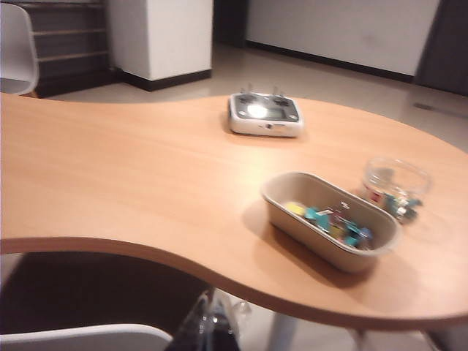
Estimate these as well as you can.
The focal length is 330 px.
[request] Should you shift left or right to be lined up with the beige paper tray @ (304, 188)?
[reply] To center on the beige paper tray @ (304, 188), the arm must translate right.
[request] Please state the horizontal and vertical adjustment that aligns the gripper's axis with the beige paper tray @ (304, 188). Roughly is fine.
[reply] The alignment correction needed for the beige paper tray @ (304, 188) in the end effector's frame is 4 in right and 7 in down.
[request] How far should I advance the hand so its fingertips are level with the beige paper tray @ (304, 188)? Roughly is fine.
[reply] Along the gripper's pointing direction, the beige paper tray @ (304, 188) lies ahead of the fingertips by 15 in.
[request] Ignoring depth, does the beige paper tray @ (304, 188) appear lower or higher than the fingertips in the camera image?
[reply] The beige paper tray @ (304, 188) is higher in the camera image.
